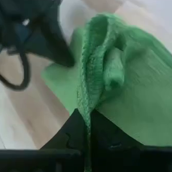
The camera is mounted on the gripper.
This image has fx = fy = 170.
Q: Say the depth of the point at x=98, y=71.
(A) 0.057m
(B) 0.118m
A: (B) 0.118m
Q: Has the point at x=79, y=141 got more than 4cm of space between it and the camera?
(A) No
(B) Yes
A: (B) Yes
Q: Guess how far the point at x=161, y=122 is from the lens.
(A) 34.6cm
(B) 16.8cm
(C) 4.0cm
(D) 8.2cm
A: (B) 16.8cm
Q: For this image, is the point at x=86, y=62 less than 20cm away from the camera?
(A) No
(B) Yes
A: (B) Yes
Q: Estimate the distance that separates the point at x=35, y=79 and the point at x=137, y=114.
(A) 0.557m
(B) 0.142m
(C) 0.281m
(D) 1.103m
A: (B) 0.142m
